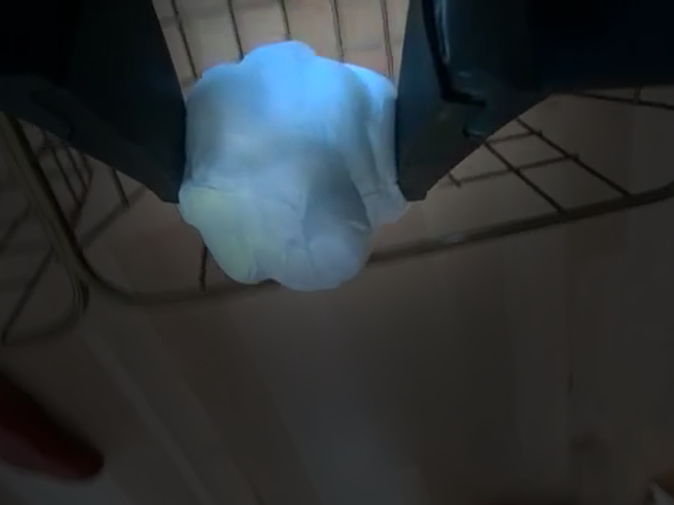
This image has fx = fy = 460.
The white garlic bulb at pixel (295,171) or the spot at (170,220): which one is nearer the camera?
the white garlic bulb at pixel (295,171)
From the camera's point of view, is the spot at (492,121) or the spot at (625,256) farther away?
the spot at (625,256)
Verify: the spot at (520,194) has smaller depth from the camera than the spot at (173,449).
yes
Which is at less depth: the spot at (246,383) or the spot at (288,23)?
the spot at (288,23)
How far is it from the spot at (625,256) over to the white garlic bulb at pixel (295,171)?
32.6 cm
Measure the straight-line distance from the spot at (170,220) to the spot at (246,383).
13.6 cm
